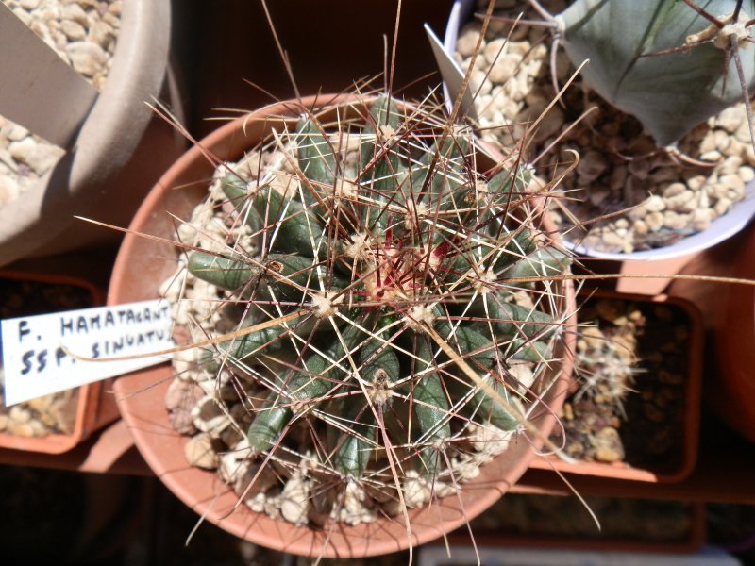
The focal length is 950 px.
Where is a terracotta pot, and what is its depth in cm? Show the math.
Pixel: (154, 383)
Edge pixels: (146, 202), (403, 545)
Apparent size = √((403 − 146)² + (545 − 202)²) = 429 px
Actual size ≈ 13.4 cm
Depth = focal length × actual size ÷ apparent size = 950 × 13.4 ÷ 429 = 29.7 cm
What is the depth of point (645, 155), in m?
0.33
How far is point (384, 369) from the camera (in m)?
0.24
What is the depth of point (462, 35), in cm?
33.7
